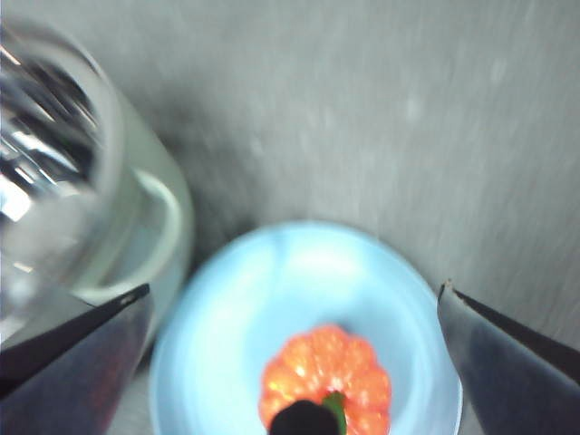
Prompt: the depth at the surface at [222, 163] (inches)?
Response: 14.4 inches

Prompt: Can you tell how far the surface at [158, 103] is from the camera (inches)?
Response: 16.0 inches

Prompt: i need the depth for the surface at [427, 140]
Measure in inches.
Response: 13.9 inches

Prompt: Which of the surface at [30, 146] and the surface at [89, 237] is the camera farther from?
Response: the surface at [30, 146]

Prompt: What distance separates the surface at [210, 14] from the camera (inches)?
Response: 17.8 inches

Prompt: Estimate depth: the surface at [23, 104]. Measure in inches.
Response: 11.6 inches

Prompt: What's the straight distance from the surface at [89, 237] over to the surface at [427, 140] (inches)?
Response: 10.8 inches

